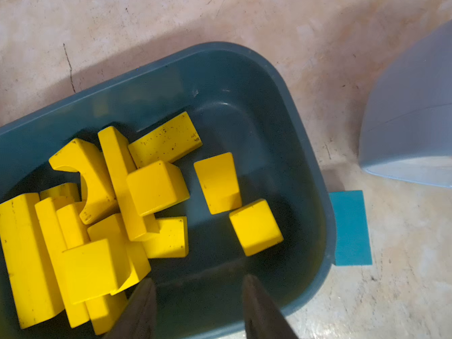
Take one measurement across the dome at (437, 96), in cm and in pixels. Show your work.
True span ~ 10.7 cm
Endpoints: (437, 28), (437, 186)
Apparent span = 186 - 28 = 158 px
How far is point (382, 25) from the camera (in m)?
0.201
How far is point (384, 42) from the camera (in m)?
0.199
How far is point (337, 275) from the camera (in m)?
0.187
